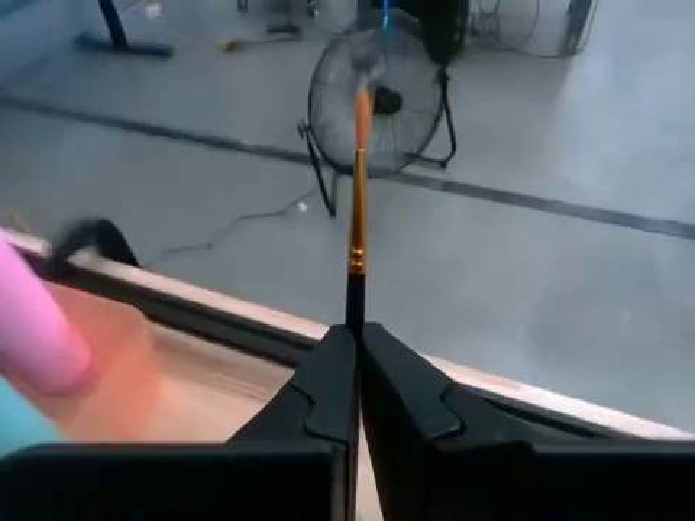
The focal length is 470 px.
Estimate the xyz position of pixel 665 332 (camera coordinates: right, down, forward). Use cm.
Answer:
(89.3, 20.3, 137.7)

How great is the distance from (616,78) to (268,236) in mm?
1906

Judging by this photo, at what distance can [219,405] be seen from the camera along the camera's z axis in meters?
0.33

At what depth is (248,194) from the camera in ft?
6.02

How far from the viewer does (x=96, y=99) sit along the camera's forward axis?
7.856ft

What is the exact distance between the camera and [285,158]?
78.44 inches

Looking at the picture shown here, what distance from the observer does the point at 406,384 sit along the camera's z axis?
74 mm

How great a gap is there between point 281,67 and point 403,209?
132.6cm

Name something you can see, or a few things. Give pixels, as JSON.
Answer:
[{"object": "brush", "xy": [358, 188]}]

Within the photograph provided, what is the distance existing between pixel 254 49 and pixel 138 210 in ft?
4.70

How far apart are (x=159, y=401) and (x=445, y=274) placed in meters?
1.30

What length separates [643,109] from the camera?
216.5cm

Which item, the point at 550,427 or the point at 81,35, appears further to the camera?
the point at 81,35

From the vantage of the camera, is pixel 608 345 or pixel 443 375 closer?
pixel 443 375

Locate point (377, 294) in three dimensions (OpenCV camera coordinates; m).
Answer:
(0.090, 0.107, 1.493)

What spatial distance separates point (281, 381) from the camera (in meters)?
0.34

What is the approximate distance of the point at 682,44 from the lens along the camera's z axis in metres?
2.57
